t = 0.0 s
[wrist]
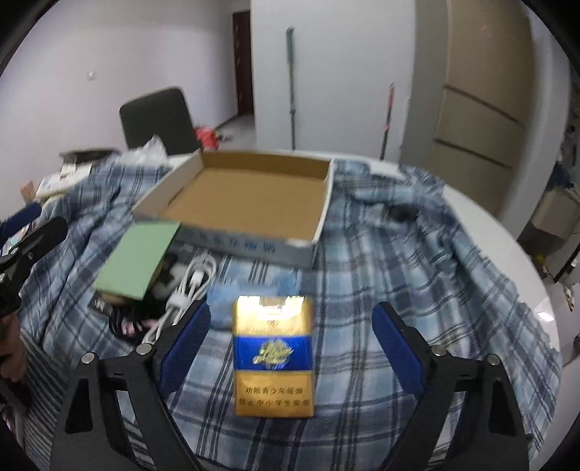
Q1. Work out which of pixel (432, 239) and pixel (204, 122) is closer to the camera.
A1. pixel (432, 239)

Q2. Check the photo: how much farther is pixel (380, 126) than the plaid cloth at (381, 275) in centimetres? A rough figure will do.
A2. 93 centimeters

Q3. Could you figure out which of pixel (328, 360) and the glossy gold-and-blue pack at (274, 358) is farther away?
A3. pixel (328, 360)

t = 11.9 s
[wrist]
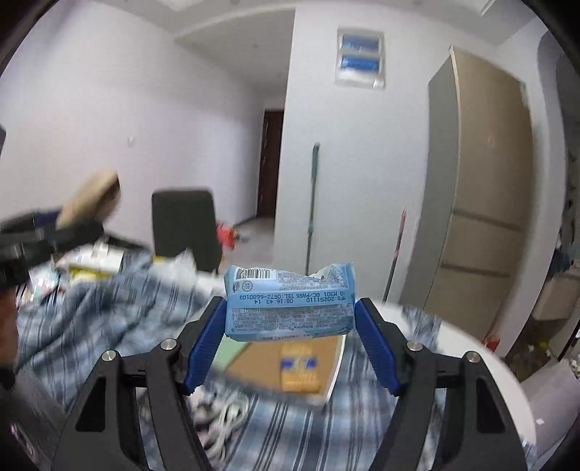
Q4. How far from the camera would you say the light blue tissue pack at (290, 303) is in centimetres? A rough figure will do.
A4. 11 centimeters

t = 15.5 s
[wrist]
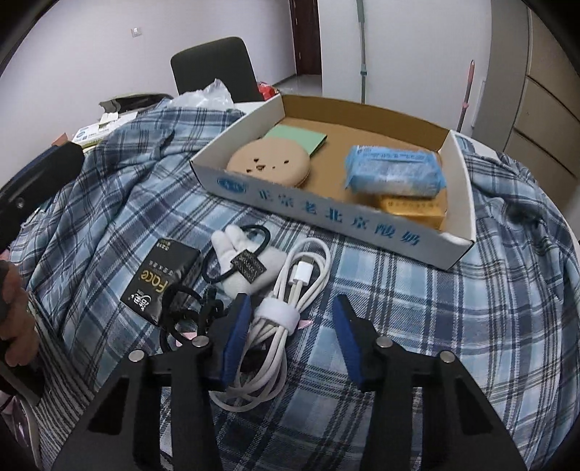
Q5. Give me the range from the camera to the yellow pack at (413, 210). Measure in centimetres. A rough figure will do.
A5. 15 centimeters

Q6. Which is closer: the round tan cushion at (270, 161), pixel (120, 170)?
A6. the round tan cushion at (270, 161)

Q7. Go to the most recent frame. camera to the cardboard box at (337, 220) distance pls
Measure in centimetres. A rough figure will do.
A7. 16 centimeters

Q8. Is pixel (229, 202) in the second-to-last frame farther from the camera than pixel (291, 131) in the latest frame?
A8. yes

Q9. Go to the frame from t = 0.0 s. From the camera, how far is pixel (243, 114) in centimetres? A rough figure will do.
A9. 363 centimeters

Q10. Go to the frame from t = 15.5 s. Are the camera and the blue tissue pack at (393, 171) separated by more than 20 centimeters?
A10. no

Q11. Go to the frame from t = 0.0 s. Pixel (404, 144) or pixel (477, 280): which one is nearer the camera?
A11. pixel (477, 280)

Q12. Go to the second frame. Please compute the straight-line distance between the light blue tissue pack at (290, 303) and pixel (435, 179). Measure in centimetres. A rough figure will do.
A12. 125 centimeters

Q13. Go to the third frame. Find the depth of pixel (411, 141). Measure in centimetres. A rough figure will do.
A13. 23 centimeters

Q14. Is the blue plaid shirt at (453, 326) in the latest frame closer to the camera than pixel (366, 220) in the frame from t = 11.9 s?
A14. yes

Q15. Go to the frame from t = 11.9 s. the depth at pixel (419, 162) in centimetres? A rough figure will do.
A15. 115 centimeters

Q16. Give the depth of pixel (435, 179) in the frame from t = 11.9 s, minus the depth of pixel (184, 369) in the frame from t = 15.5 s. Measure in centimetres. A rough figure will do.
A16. 93 centimeters

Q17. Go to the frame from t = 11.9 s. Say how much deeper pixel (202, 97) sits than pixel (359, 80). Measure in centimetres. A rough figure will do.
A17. 98 centimeters

